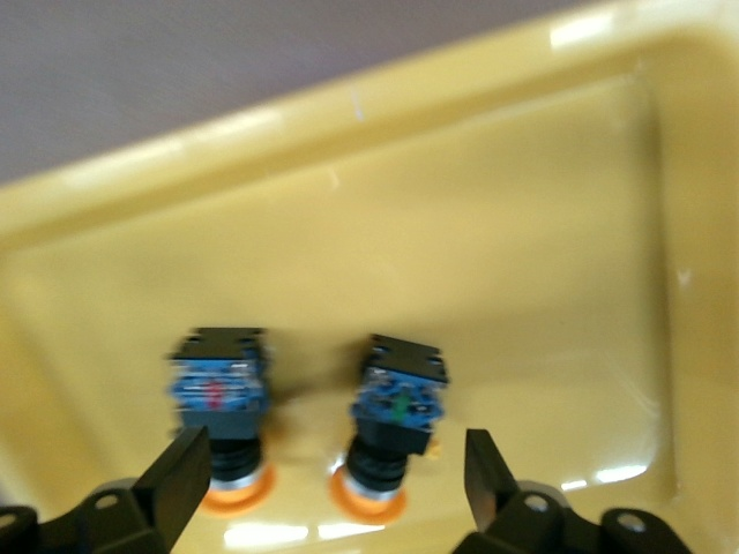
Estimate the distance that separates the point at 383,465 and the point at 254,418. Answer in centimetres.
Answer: 5.9
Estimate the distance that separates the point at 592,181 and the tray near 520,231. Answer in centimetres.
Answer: 3.4
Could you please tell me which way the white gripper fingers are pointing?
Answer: The gripper fingers are black, pointing upward.
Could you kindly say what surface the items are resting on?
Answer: They are resting in a shiny yellow tray.
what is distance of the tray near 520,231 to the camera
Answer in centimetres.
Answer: 18.4
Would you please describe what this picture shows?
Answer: Two blue and black switch-like parts with orange rings lie in a shiny yellow tray, with a gripper's black fingers at the bottom of the view.
